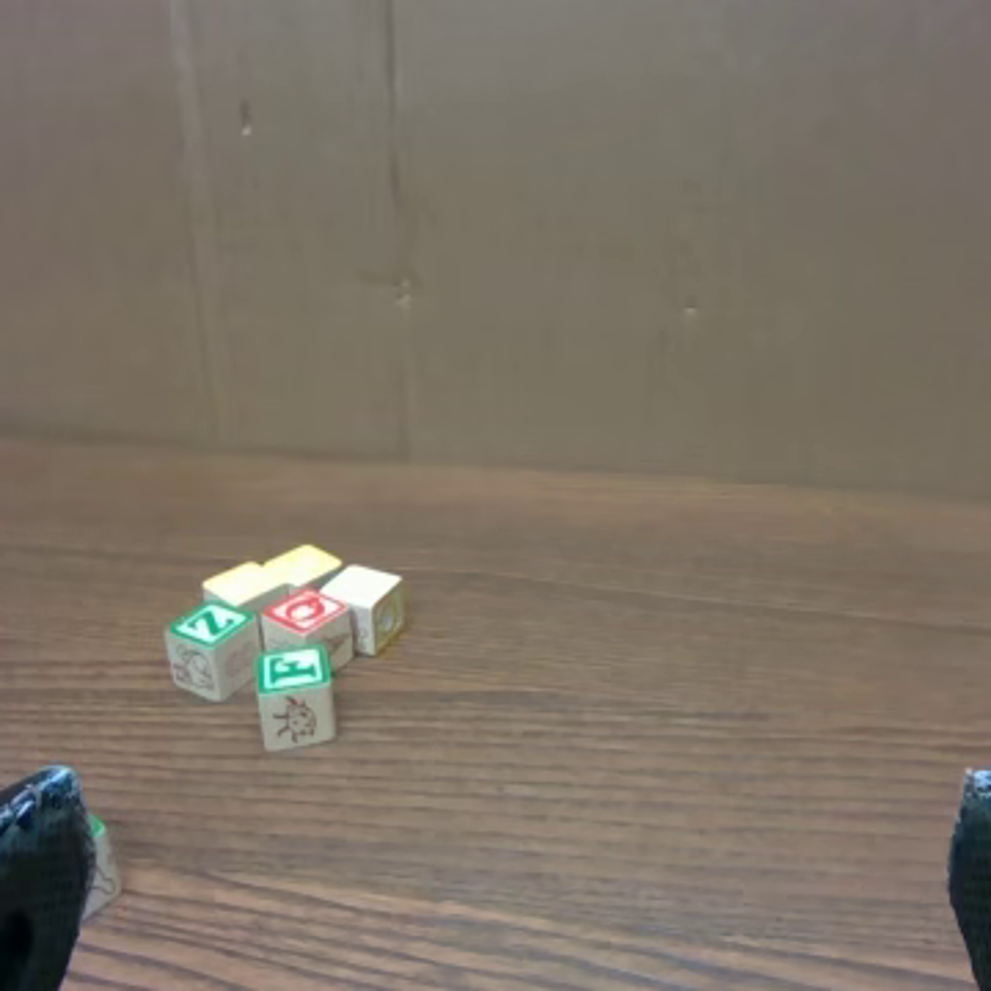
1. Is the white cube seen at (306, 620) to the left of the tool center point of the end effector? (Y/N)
Y
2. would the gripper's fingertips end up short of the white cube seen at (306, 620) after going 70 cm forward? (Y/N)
N
